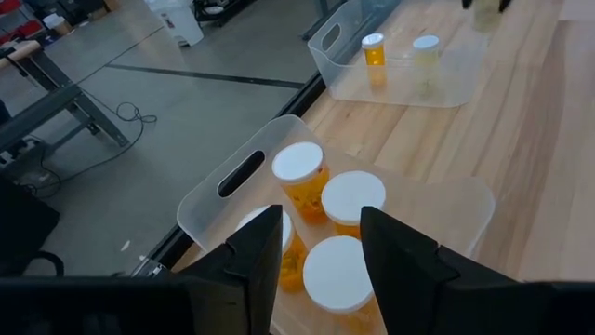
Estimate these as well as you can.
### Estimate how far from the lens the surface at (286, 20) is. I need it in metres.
From where the picture was taken, the surface at (286, 20) is about 3.262 m away.

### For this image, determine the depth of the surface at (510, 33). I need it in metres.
The camera sees the surface at (510, 33) at a depth of 0.402 m.

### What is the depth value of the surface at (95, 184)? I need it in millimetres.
The camera is separated from the surface at (95, 184) by 2128 mm.

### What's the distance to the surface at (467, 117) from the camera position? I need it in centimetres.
The camera is separated from the surface at (467, 117) by 32.7 cm.

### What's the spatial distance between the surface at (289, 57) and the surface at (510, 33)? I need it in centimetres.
The Euclidean distance from the surface at (289, 57) to the surface at (510, 33) measures 241.7 cm.

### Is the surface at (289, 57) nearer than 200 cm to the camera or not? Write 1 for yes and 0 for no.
0

